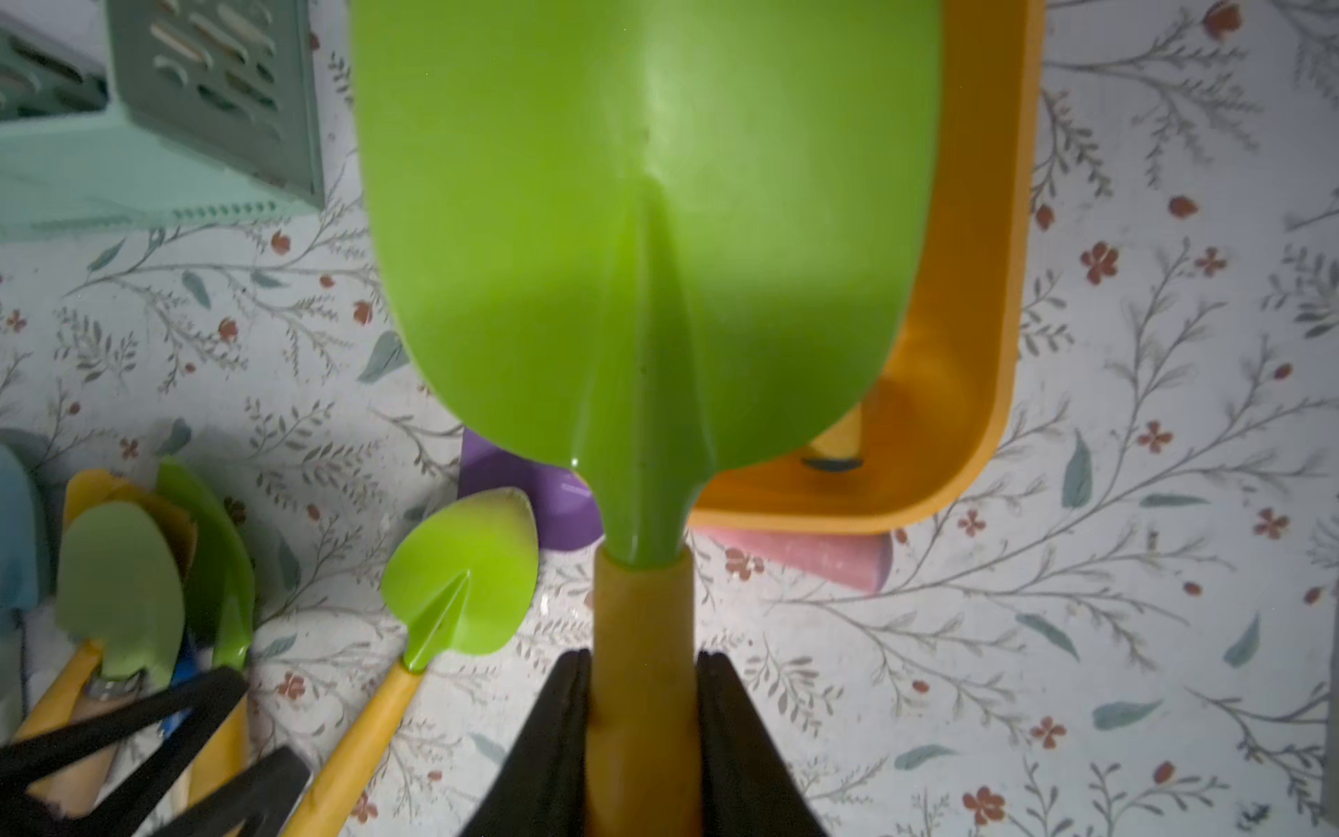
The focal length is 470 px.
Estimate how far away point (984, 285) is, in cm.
16.6
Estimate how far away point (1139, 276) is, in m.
0.21
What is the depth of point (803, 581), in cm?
23.7
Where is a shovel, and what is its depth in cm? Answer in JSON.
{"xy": [462, 570], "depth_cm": 24.4}
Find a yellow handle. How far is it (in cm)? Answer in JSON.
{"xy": [644, 745], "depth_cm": 6.9}
